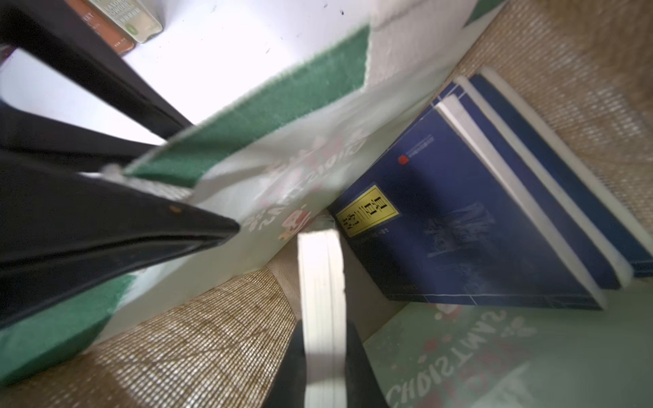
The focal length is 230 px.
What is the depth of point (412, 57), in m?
0.087
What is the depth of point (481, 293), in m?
0.173
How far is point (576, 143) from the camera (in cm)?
11.6
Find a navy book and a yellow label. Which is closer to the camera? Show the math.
Navy book: pixel (447, 230), depth ≈ 16.5 cm
Yellow label: pixel (370, 210), depth ≈ 20.8 cm
Compare the depths: 16.5 < 20.8
Answer: navy book
